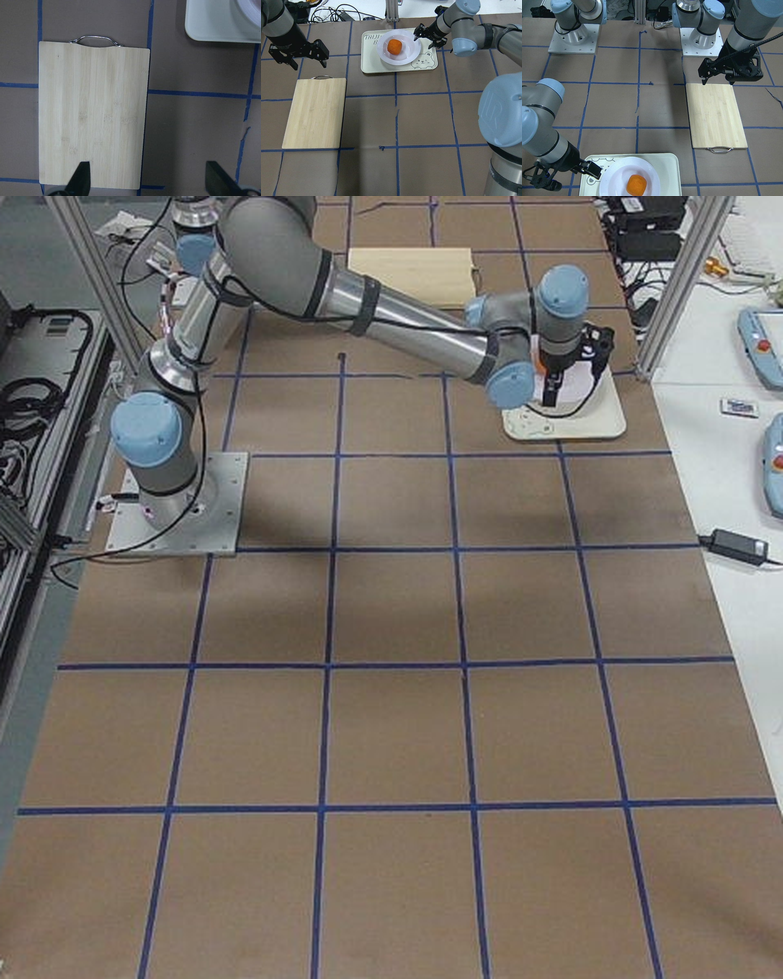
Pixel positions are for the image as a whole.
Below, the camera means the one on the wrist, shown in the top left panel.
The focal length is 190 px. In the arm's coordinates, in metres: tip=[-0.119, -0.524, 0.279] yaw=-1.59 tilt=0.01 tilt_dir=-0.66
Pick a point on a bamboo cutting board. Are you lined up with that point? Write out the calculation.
Bamboo cutting board: pixel (91, 114)
Going straight down, the gripper lands at: (136, 111)
Offset right in the image ≈ -0.102 m
Offset up in the image ≈ -0.005 m
Image right, in the arm's axes = (cos(yaw), sin(yaw)) = (cos(-1.59), sin(-1.59)) = (-0.019, -1.000)
Image up, in the arm's axes = (-sin(yaw), cos(yaw)) = (1.000, -0.019)
Move = offset right · image right + offset up · image up = -0.102 · (-0.019, -1.000) + (-0.005) · (1.000, -0.019) = (-0.003, 0.102) m
Goal = tip + move = (-0.119, -0.524) + (-0.003, 0.102) = (-0.122, -0.422) m
Length of the move = √((-0.003)² + 0.102²) = 0.102 m
Lined up (within 0.02 m)? 0.102 ≥ 0.02, so no
